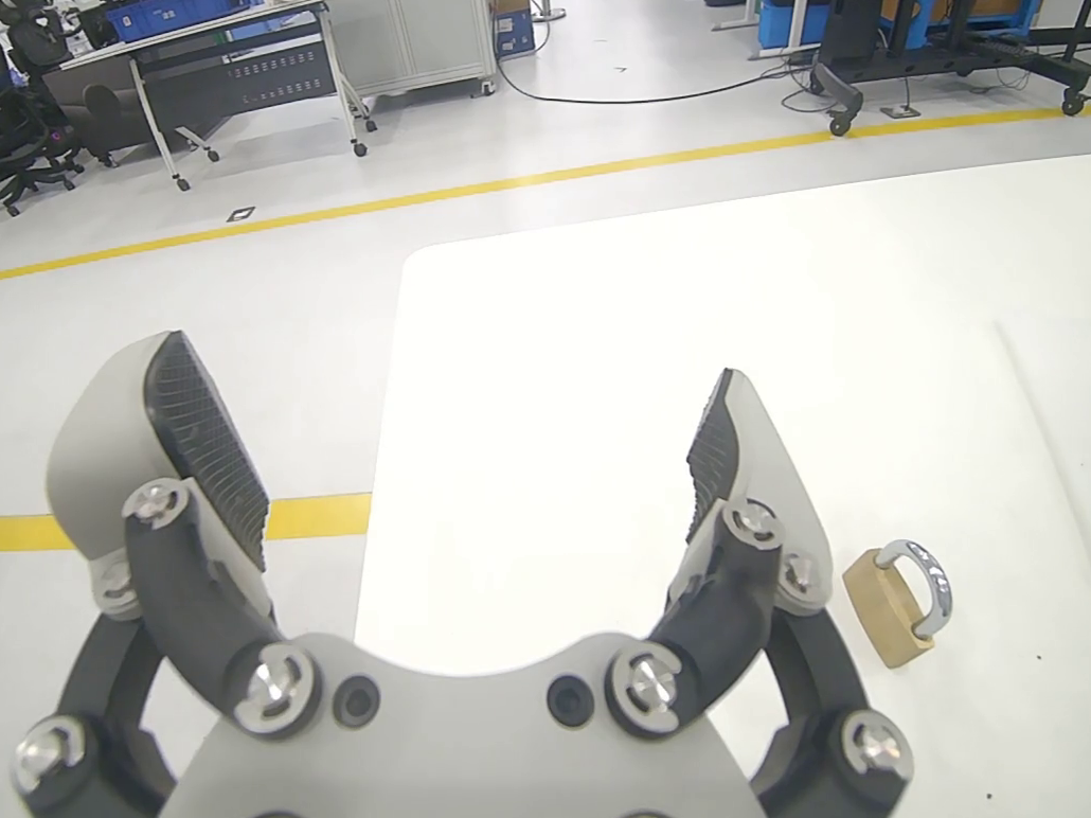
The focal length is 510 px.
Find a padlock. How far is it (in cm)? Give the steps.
Location: (893, 621)
Endpoints: (879, 550), (928, 648)
Apparent span = sqrt((928 - 879)^2 + (648 - 550)^2) = 110 px
Physical span ≈ 4.4 cm
Depth = focal length * physical span / apparent span = 510 * 4.4 / 110 = 20.4 cm
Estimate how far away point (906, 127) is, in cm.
185.7
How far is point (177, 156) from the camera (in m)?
3.120
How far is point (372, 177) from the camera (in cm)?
236.2
